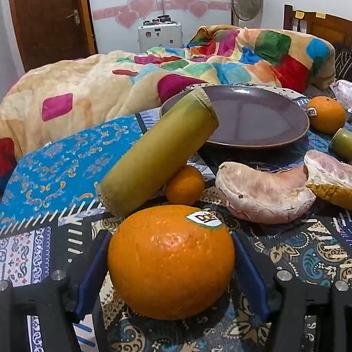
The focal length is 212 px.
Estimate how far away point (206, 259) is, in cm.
8.2
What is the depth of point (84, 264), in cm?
7.8
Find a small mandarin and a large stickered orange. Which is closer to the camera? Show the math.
Small mandarin: at (184, 184), depth ≈ 15.6 cm
Large stickered orange: at (171, 259), depth ≈ 7.9 cm
Comparison: 7.9 < 15.6
Closer to the camera: large stickered orange
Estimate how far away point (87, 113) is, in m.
0.451
